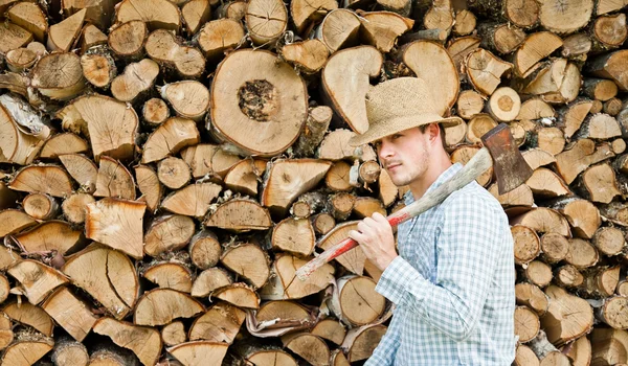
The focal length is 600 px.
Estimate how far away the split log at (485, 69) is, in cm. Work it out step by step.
Endpoints: (466, 57), (501, 82)
Physical size ~ 23.8 cm
Size in the image = sqrt((501 - 466)**2 + (82 - 57)**2) = 43 px
Depth = focal length * physical size / size in the image = 600 * 23.8 / 43 = 332.1 cm
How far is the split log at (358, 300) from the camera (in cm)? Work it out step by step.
Endpoints: (329, 302), (387, 302)
Physical size ~ 30.7 cm
Size in the image = 387 - 329 = 58 px
Depth = focal length * physical size / size in the image = 600 * 30.7 / 58 = 317.6 cm
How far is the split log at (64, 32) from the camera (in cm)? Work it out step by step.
Endpoints: (84, 8), (54, 51)
Physical size ~ 27.2 cm
Size in the image = sqrt((84 - 54)**2 + (51 - 8)**2) = 52 px
Depth = focal length * physical size / size in the image = 600 * 27.2 / 52 = 313.8 cm
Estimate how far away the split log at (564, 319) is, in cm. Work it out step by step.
Endpoints: (557, 286), (557, 346)
Physical size ~ 33.2 cm
Size in the image = 346 - 286 = 60 px
Depth = focal length * physical size / size in the image = 600 * 33.2 / 60 = 332.0 cm
